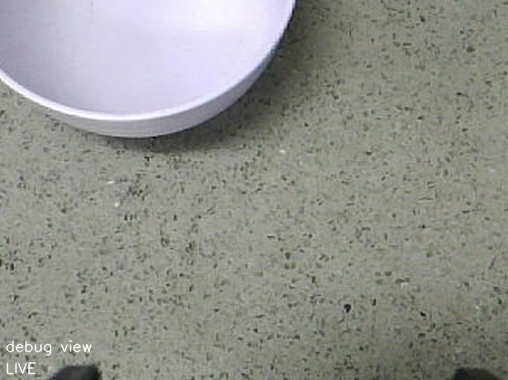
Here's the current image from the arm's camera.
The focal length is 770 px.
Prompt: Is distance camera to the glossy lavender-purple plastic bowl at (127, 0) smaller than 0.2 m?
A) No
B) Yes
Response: A

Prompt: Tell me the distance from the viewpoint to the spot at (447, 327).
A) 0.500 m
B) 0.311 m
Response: B

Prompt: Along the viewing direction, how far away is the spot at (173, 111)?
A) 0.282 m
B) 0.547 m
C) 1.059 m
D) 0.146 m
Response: A

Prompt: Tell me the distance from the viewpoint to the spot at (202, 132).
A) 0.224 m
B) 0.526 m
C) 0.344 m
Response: C

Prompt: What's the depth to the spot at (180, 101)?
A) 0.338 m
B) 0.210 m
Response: A

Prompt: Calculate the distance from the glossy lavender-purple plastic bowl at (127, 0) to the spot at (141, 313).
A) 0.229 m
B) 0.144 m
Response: B

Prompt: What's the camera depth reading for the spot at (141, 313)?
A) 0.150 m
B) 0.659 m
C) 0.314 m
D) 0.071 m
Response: C

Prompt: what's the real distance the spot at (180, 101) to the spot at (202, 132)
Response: 0.017 m

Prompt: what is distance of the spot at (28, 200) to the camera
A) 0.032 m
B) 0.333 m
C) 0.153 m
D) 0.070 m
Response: B

